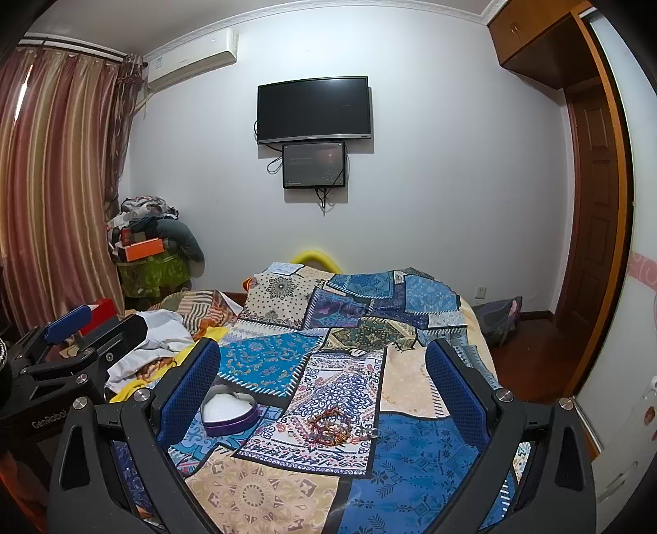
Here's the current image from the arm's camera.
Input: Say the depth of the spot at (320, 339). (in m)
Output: 0.64 metres
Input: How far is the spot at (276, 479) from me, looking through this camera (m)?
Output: 0.21 metres
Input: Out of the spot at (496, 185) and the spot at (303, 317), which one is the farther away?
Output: the spot at (496, 185)
